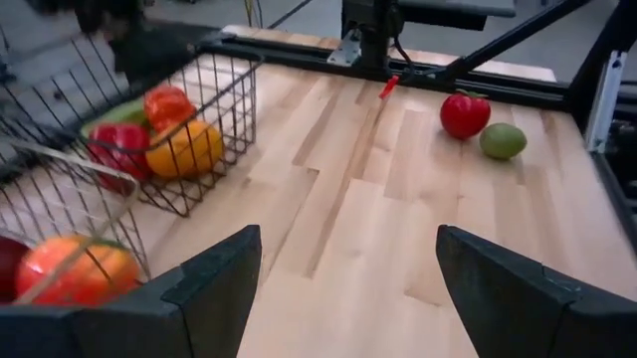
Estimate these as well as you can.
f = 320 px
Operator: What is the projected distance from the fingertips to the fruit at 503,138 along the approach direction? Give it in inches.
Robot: Roughly 13.1 inches.
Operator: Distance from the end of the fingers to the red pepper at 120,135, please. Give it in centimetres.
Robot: Roughly 37.4 centimetres.
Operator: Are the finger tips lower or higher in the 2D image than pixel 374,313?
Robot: Higher.
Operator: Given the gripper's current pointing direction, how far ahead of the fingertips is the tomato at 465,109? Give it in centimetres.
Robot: Roughly 36.8 centimetres.
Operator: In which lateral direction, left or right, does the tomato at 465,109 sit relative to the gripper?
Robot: Right.
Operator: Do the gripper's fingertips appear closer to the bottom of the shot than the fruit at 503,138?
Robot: Yes.
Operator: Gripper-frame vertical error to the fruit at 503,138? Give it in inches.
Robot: Down 1.5 inches.
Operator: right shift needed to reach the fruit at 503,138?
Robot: Yes.
